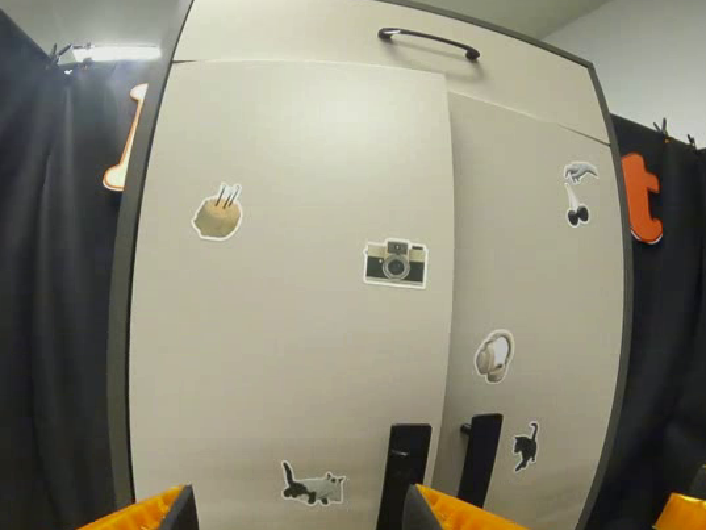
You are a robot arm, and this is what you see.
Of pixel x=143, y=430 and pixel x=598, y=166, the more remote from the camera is pixel x=598, y=166.
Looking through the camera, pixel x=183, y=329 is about 28 cm away.
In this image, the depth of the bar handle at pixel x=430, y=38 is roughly 38 cm.
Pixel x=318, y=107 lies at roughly 32 cm from the camera.
